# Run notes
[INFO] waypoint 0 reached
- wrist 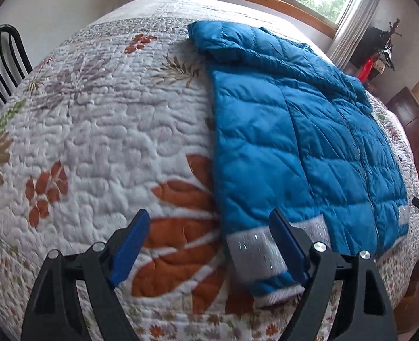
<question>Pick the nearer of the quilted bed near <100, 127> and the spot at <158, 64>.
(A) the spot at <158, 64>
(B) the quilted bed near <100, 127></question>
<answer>(B) the quilted bed near <100, 127></answer>
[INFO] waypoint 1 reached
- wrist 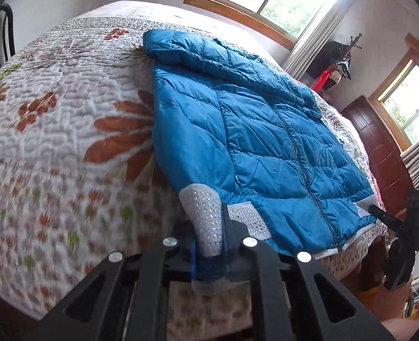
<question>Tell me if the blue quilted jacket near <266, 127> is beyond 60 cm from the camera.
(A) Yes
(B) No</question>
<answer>(B) No</answer>
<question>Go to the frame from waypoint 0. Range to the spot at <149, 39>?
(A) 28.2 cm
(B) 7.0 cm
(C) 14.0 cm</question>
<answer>(A) 28.2 cm</answer>
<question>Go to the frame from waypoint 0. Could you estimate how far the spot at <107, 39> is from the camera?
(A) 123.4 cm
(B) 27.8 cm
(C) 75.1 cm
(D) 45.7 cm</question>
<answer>(B) 27.8 cm</answer>
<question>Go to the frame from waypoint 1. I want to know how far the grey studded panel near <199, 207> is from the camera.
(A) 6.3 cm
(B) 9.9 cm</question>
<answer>(B) 9.9 cm</answer>
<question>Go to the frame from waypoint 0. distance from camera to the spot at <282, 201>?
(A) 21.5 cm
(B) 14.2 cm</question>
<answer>(B) 14.2 cm</answer>
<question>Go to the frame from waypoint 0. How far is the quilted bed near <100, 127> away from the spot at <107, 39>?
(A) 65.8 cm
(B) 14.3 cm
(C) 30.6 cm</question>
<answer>(C) 30.6 cm</answer>
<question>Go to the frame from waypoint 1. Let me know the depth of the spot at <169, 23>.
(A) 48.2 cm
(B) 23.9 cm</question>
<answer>(A) 48.2 cm</answer>
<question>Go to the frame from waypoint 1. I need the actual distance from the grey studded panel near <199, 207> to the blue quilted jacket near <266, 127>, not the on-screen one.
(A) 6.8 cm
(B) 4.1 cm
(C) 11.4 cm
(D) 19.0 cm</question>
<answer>(D) 19.0 cm</answer>
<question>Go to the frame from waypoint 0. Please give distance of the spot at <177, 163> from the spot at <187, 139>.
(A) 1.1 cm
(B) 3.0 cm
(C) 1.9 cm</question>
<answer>(B) 3.0 cm</answer>
